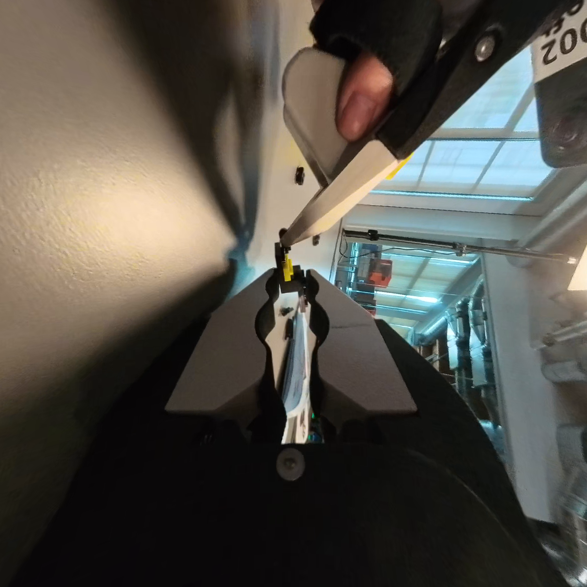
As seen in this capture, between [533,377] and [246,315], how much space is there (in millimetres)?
3520

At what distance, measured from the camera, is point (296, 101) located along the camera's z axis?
10.2 cm

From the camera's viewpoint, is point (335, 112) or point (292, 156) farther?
point (292, 156)

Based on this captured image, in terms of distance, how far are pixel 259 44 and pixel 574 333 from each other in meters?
3.226

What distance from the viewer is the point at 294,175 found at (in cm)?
19.9

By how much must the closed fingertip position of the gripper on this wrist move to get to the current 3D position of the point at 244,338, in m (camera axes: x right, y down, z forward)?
(-0.017, 0.029, -0.067)

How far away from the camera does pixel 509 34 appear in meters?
0.074

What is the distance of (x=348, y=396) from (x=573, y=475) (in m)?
3.297

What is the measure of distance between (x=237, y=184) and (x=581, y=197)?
11.207 feet

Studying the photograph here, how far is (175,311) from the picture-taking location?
86 millimetres

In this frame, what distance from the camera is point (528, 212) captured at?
123.05 inches

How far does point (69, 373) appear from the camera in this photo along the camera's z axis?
0.055 metres

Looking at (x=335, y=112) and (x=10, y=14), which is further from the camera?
(x=335, y=112)

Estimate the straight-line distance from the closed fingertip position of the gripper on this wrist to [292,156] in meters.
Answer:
0.096

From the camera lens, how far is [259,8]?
0.110 m

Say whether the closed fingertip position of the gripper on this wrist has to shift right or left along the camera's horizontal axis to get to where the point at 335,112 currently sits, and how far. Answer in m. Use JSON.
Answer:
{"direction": "right", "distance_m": 0.018}

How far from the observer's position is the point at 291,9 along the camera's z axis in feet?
0.475

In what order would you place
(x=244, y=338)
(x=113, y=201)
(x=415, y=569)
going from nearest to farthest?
(x=415, y=569)
(x=113, y=201)
(x=244, y=338)

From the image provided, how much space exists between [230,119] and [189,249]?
0.193 feet

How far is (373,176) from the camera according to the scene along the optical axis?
0.103 metres

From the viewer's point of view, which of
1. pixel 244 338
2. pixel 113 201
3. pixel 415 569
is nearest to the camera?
pixel 415 569

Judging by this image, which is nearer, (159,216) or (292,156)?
(159,216)

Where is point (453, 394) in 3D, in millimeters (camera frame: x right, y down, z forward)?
(44, 28, 68)

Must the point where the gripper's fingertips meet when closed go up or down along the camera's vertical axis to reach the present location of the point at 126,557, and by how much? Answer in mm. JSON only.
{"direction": "down", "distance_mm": 56}

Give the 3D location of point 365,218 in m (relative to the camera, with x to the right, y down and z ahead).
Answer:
(1.021, -1.064, 3.478)

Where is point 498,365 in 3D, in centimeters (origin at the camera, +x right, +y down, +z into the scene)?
(217.2, 76.6, 260.9)

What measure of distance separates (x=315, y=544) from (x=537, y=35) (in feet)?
0.518
